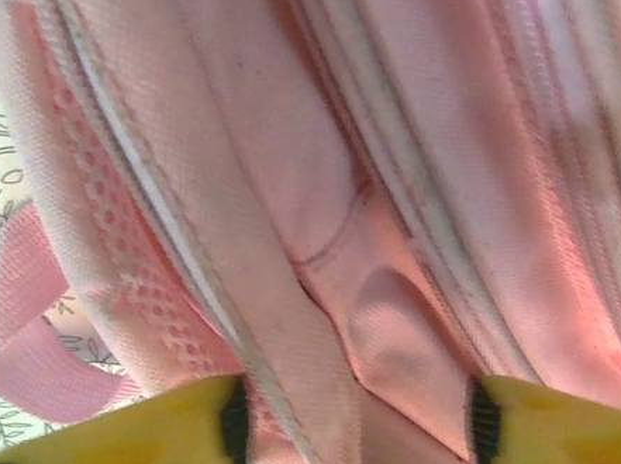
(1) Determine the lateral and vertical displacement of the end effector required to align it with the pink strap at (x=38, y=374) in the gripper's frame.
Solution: 9.2 centimeters left / 4.1 centimeters down
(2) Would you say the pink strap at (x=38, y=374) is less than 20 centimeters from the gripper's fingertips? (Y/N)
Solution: Y
